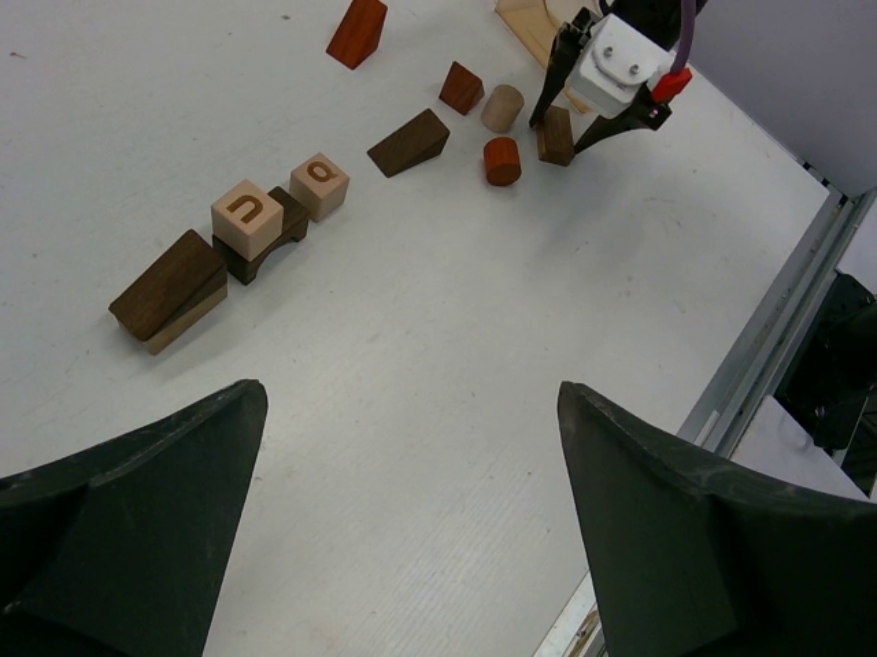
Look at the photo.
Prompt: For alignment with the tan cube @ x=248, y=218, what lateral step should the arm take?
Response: Left 100 mm.

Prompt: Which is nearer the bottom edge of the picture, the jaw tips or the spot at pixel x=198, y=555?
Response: The spot at pixel x=198, y=555.

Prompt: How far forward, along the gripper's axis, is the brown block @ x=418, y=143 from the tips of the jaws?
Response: 313 mm.

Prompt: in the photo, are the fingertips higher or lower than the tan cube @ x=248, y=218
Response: Lower.

